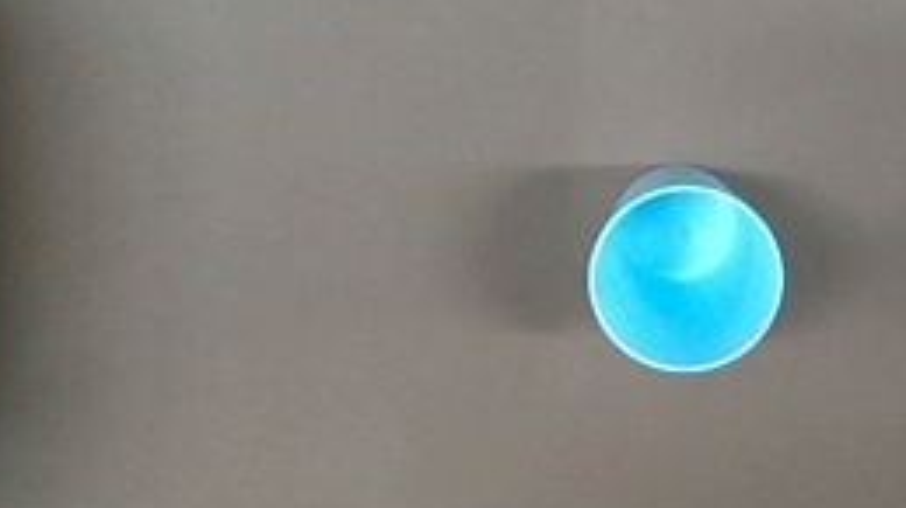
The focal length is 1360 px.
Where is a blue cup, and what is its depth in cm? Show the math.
Pixel: (687, 271)
Opposite edges: (615, 343), (751, 207)
Size in the image = √((751 - 615)² + (343 - 207)²) = 192 px
True size ≈ 8.5 cm
Distance from the camera = focal length × true size / size in the image = 1360 × 8.5 / 192 = 60.2 cm
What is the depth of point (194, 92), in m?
0.604
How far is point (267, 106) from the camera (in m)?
0.606
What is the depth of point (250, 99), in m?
0.606
